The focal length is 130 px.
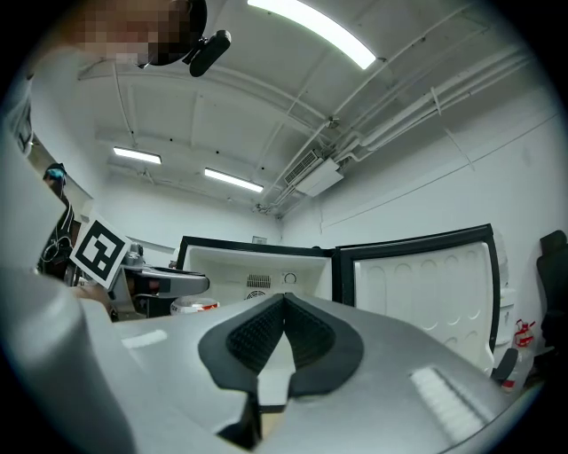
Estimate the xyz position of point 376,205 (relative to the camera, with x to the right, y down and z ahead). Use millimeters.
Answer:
(1457, -333, 1847)

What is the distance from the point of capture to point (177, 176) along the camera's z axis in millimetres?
2954

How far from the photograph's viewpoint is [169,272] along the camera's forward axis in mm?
152

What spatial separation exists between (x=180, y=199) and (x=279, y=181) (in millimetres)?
2787

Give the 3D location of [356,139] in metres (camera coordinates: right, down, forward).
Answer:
(1.059, -1.269, 1.619)

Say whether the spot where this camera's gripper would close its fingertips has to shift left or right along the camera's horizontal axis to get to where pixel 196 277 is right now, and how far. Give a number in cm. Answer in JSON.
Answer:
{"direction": "left", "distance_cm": 12.2}

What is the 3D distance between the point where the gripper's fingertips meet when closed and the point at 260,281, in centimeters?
42.1

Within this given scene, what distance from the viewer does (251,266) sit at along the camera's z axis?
0.498 metres

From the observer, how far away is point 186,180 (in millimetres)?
3060

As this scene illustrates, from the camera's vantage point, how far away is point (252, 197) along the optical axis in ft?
12.785

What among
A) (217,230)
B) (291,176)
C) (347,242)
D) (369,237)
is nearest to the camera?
(369,237)

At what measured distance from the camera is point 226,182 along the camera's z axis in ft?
10.834

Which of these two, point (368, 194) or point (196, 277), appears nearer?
point (196, 277)

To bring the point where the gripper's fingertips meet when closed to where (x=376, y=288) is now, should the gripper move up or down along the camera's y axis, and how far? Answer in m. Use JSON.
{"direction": "down", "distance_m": 0.081}

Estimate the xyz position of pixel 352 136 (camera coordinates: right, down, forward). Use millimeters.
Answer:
(1050, -1363, 1688)

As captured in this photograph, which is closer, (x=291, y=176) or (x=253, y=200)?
(x=291, y=176)

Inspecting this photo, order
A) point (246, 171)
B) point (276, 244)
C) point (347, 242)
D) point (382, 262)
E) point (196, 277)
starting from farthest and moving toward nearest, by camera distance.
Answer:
point (276, 244), point (246, 171), point (347, 242), point (382, 262), point (196, 277)

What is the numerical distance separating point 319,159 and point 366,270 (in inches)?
85.78

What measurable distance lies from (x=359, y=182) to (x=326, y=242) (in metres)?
1.341

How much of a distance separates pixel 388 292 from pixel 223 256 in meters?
0.399

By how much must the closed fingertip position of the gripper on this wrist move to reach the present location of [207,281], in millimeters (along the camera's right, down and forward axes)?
(-112, 33, 78)

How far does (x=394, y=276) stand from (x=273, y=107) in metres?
2.376

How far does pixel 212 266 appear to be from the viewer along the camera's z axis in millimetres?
455

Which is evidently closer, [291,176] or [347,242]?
[347,242]

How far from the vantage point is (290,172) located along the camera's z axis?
2.499 meters

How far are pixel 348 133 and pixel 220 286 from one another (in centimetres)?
251.9

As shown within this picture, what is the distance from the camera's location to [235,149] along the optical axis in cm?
249.8
